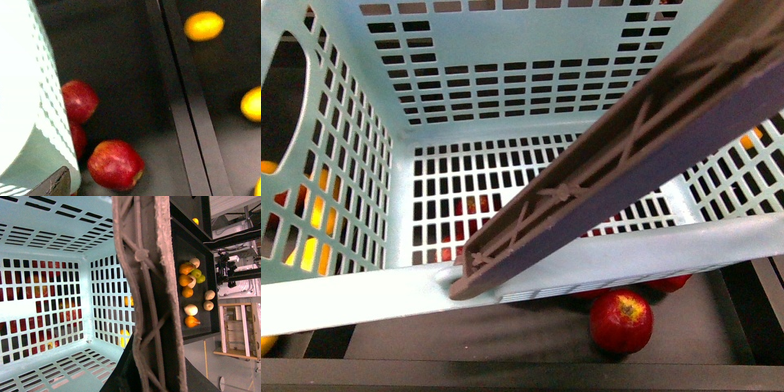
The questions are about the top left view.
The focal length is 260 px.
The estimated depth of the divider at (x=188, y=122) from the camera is 40 cm.
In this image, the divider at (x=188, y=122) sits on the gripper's right.
